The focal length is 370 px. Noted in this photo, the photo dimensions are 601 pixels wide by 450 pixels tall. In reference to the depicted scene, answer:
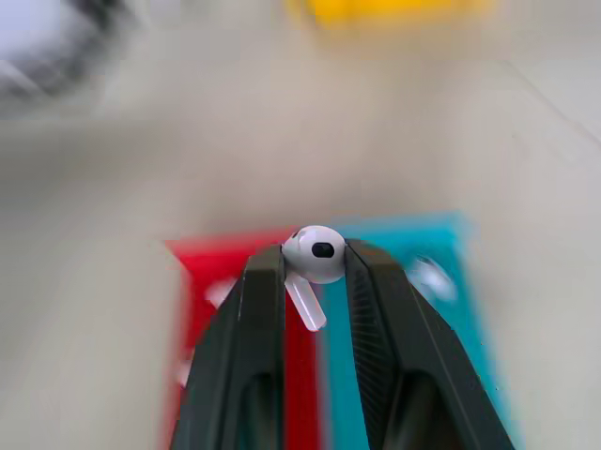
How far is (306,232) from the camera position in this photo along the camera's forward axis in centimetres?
9.9

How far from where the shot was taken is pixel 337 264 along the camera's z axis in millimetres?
94

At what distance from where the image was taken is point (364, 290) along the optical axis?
75 millimetres

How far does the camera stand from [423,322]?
0.209ft

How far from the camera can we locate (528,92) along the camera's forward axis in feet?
0.946

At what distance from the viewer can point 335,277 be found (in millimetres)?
96

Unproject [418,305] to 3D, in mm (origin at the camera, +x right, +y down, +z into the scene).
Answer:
(22, 15, 67)

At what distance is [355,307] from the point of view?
0.083 metres

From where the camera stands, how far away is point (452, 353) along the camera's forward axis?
0.061 meters

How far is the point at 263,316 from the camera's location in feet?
0.212
